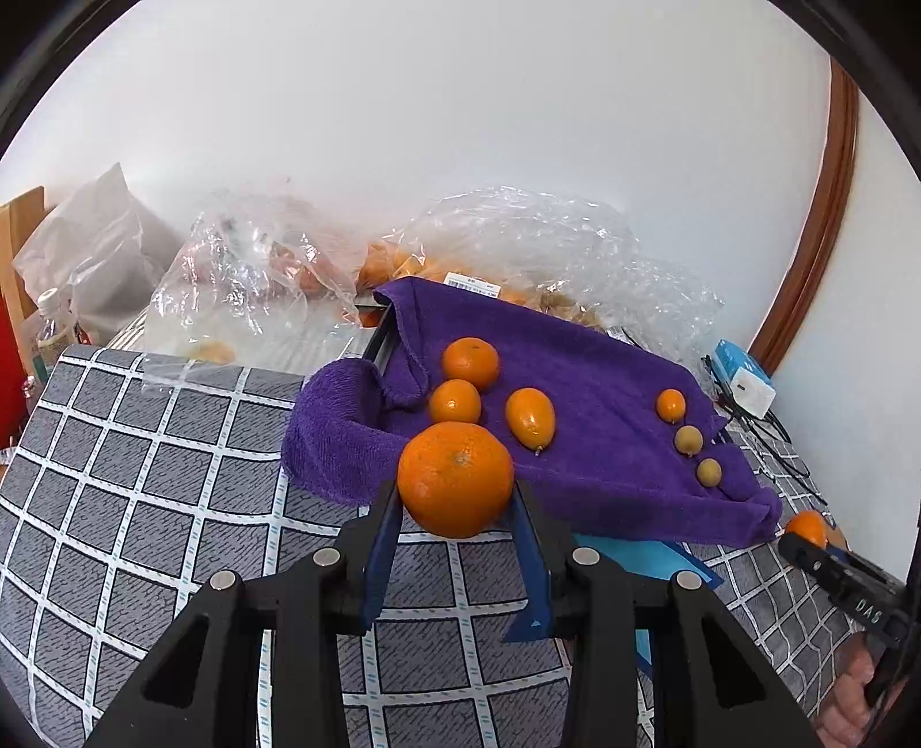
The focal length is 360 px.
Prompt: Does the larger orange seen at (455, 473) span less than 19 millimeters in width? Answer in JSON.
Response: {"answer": false}

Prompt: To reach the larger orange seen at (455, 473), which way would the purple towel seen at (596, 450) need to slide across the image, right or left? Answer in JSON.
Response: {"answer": "left"}

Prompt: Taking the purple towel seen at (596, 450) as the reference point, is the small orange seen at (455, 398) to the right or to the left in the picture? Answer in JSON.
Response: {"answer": "left"}

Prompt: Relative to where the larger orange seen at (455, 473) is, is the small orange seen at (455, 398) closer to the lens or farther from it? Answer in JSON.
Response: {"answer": "farther"}

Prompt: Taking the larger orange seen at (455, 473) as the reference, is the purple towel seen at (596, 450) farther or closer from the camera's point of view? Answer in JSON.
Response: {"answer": "farther"}

